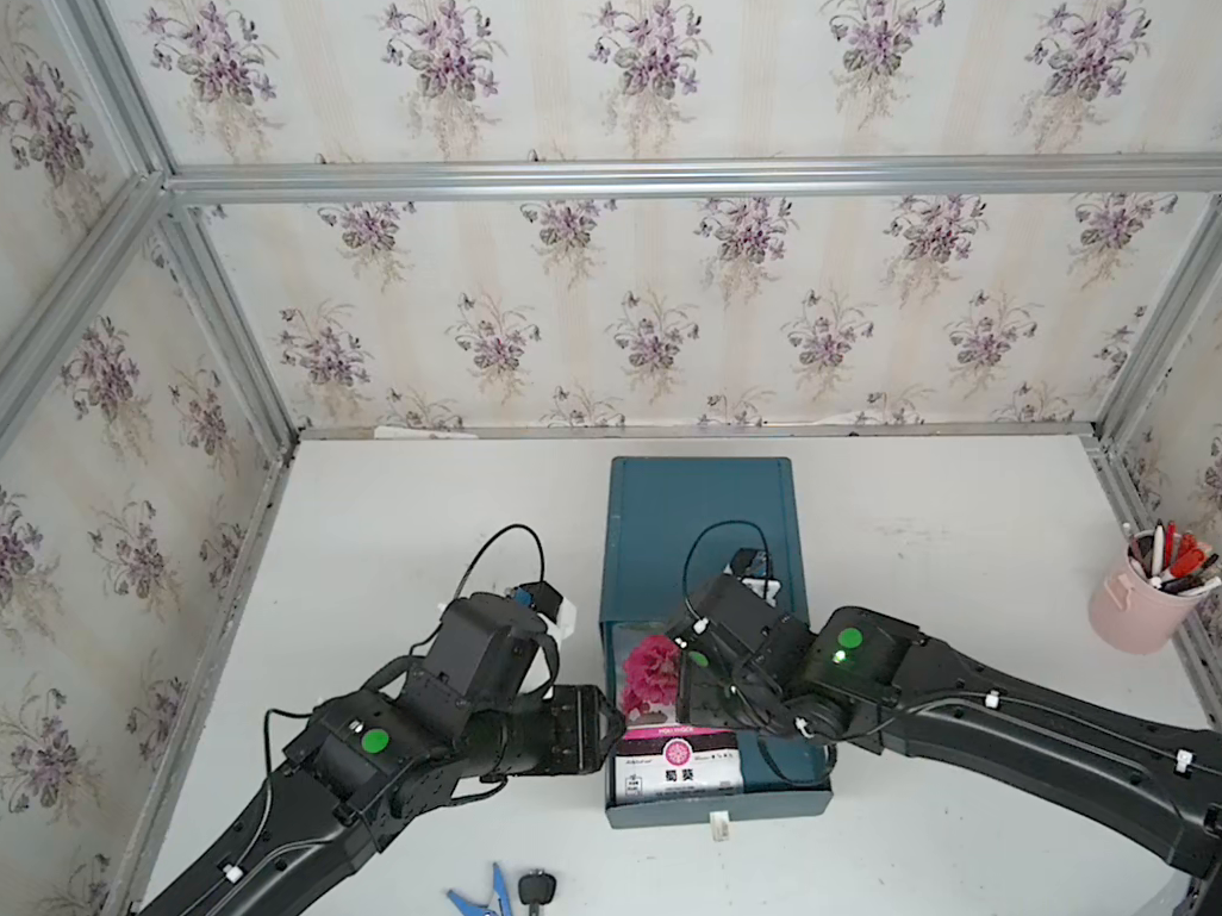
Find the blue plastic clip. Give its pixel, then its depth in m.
(497, 915), 0.801 m
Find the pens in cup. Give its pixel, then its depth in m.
(1173, 564), 0.968 m
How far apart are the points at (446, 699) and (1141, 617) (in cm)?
76.8
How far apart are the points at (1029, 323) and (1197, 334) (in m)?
0.198
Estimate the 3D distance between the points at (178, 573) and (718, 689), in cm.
73.2
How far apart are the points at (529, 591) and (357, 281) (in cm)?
58.3
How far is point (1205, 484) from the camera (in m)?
1.087
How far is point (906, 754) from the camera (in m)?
0.526
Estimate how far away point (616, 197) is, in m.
1.011
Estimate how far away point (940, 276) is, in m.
1.102
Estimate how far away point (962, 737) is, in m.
0.496
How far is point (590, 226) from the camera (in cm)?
103.7
